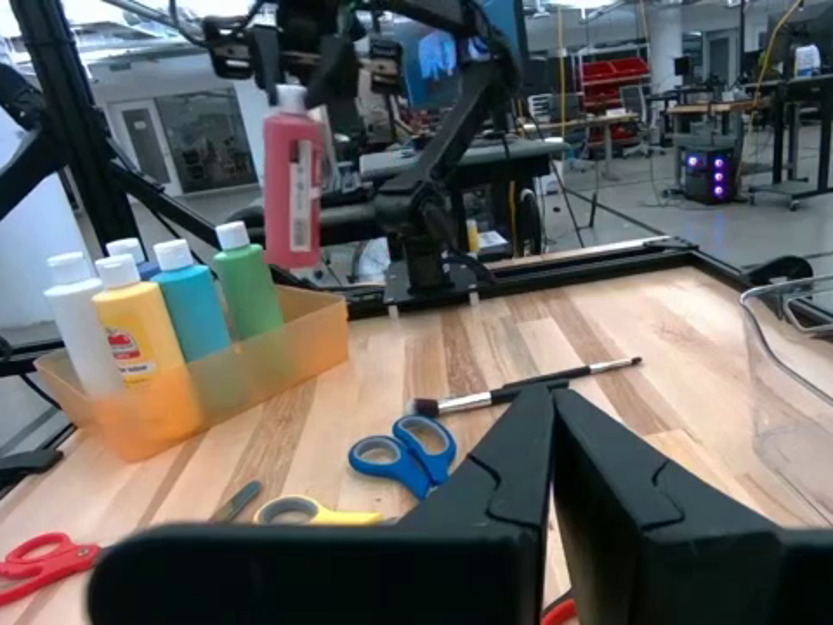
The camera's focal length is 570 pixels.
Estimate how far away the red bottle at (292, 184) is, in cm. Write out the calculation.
True size: about 16.3 cm
Endpoints: (291, 268), (295, 85)
Size in the image = sqrt((295 - 291)^2 + (268 - 85)^2) = 183 px
Distance = focal length * true size / size in the image = 570 * 16.3 / 183 = 50.8 cm
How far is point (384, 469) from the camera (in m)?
0.41
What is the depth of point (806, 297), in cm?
57.2
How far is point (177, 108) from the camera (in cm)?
433.8
